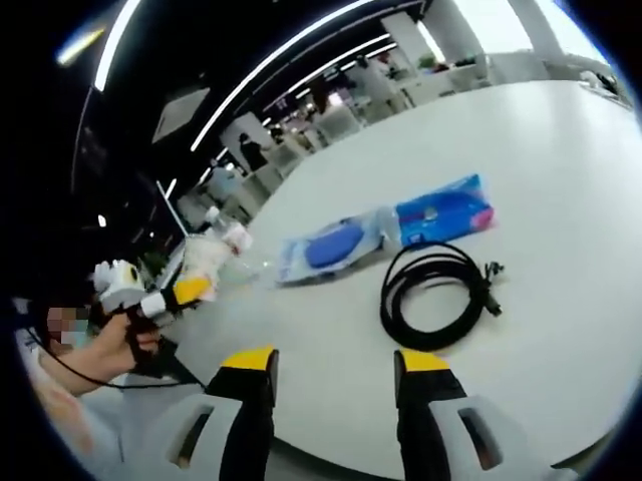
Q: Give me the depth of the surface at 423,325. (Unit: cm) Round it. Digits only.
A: 18
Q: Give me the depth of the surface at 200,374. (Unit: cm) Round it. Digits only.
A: 32
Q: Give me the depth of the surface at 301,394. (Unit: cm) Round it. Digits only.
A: 19
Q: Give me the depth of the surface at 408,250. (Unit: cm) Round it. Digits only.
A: 25
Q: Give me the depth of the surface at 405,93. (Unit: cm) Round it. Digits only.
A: 224
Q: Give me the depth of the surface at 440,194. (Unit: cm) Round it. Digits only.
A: 25
